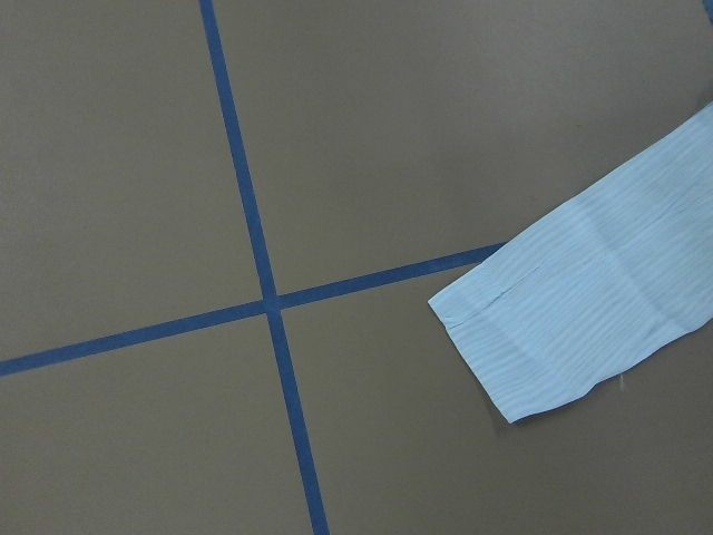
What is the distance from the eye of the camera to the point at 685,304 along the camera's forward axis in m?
0.371

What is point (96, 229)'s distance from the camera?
0.369 m

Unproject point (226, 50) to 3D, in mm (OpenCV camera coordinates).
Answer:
(-100, -169, 398)

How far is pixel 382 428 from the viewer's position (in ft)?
1.155

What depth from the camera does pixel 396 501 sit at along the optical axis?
343 millimetres

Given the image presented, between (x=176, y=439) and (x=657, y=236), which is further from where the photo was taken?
(x=657, y=236)

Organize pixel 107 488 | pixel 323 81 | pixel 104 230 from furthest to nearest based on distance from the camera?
pixel 323 81
pixel 104 230
pixel 107 488

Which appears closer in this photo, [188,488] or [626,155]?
[188,488]

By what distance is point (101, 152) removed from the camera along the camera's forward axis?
37.9 centimetres

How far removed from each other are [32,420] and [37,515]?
60 mm

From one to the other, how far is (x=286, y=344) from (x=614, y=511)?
24.8 cm

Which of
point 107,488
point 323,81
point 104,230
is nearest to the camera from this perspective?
point 107,488

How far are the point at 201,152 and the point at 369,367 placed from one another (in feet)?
0.653

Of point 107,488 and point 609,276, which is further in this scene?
point 609,276

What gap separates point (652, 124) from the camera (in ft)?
1.314

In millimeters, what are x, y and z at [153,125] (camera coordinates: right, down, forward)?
(-151, -108, 384)

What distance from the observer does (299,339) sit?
0.361 meters

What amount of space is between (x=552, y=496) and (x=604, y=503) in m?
0.036

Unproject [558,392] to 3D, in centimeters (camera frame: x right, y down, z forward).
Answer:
(13.8, 8.4, 35.5)

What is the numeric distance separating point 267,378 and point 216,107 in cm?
20.4

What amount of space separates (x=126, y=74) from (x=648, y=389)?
44.5cm

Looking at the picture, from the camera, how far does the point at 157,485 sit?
34.0 cm

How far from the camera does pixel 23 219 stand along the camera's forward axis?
0.369 m
